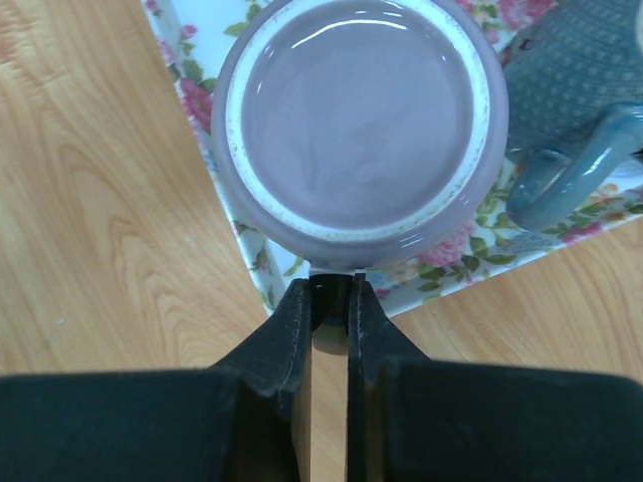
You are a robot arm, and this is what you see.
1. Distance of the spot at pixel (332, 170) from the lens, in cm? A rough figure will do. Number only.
12
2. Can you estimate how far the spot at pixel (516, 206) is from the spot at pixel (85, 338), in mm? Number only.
206
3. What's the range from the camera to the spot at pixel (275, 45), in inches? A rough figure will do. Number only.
5
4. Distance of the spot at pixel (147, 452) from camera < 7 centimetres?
yep
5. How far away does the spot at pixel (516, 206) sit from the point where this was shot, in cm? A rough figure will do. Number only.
17
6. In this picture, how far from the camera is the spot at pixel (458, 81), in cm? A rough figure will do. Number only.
11
